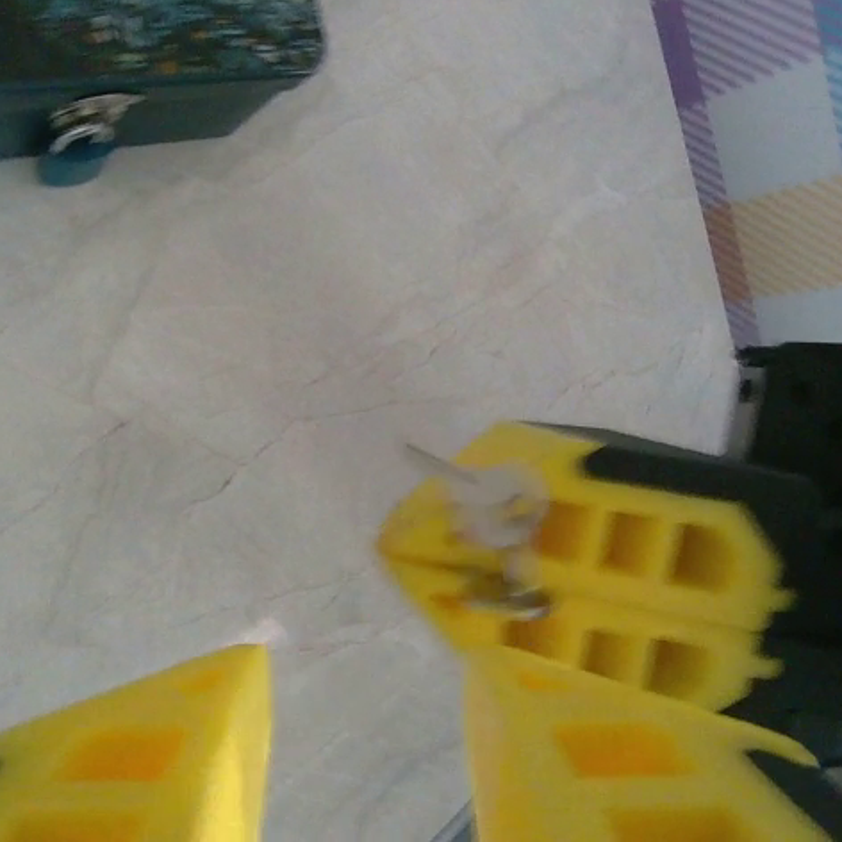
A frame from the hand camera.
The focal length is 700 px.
### Up or down from the gripper's aim in the wrist cam: how far to the padlock at x=75, y=140, in mm?
up: 52 millimetres

### how far do my fingers have to go to hit the starry-night tin at x=15, y=40, each way
In mm, please.
left: 101 millimetres, up: 82 millimetres and forward: 161 millimetres

### Is the gripper currently to the right of the padlock at x=75, y=140, so that it must move left?
yep

### How far forward, along the gripper's axis, is the padlock at x=75, y=140 from the tips of the jaws, in mm?
202 millimetres

